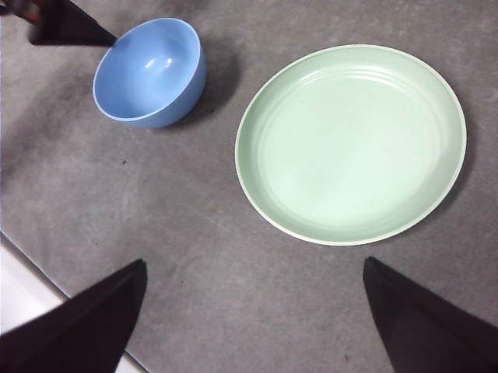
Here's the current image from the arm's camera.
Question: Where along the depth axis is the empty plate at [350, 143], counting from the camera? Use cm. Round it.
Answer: Its depth is about 33 centimeters.

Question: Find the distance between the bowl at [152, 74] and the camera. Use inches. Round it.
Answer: Somewhere near 17 inches.

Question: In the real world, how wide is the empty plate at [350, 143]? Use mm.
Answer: I'd say 199 millimeters.

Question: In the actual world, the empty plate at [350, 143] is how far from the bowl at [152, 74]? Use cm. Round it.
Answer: Straight line: 26 centimeters.

